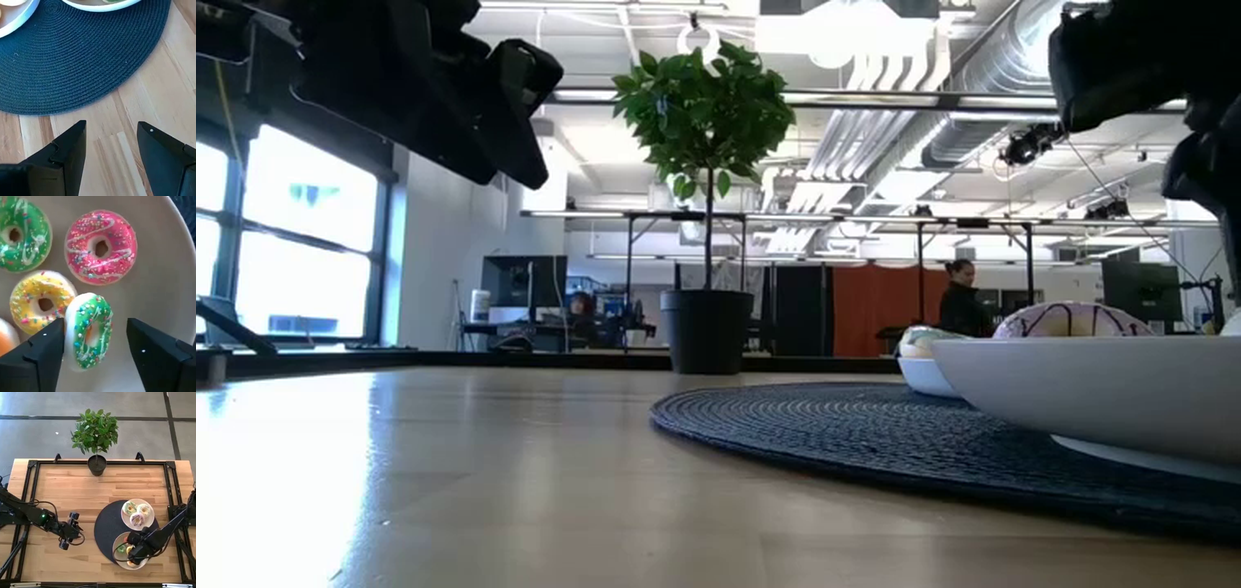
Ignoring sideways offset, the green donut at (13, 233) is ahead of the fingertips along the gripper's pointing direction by three centimetres.
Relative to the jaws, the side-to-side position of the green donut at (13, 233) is six centimetres left.
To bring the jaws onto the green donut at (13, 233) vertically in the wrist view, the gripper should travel five centimetres up.
